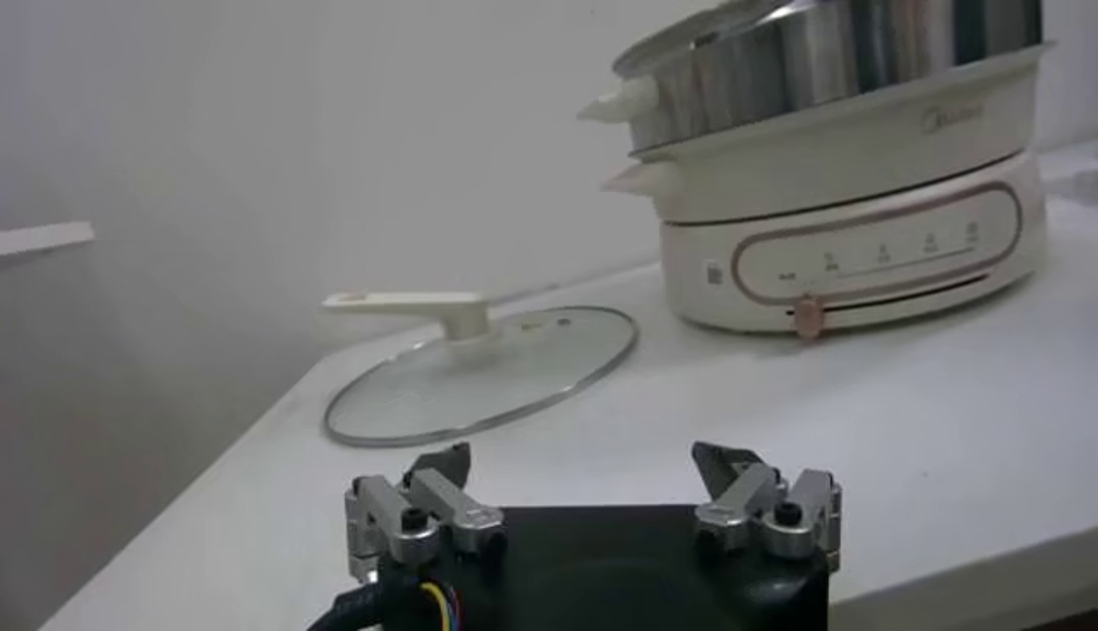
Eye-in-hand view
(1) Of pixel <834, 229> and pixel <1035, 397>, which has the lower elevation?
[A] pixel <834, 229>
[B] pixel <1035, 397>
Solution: [B]
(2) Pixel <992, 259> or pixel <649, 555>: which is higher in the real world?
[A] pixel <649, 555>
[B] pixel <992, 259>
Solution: [A]
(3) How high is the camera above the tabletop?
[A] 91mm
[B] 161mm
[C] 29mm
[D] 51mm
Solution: [B]
